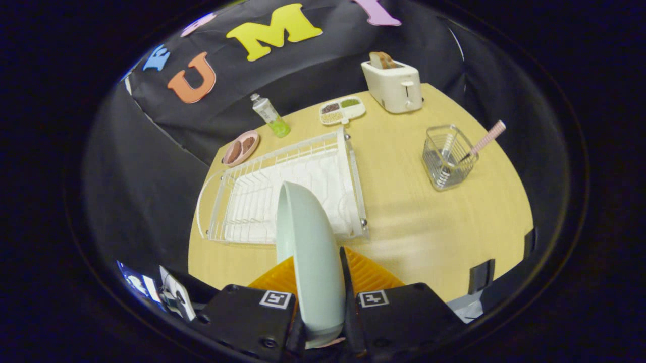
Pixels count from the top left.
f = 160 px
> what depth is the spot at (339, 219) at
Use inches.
12.4
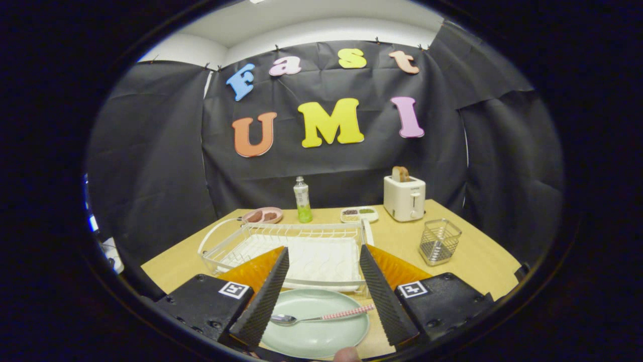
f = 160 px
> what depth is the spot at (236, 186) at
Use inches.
35.4
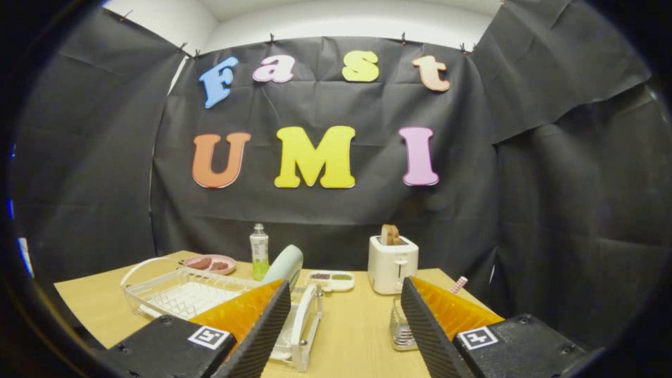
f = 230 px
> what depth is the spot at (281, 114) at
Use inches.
39.2
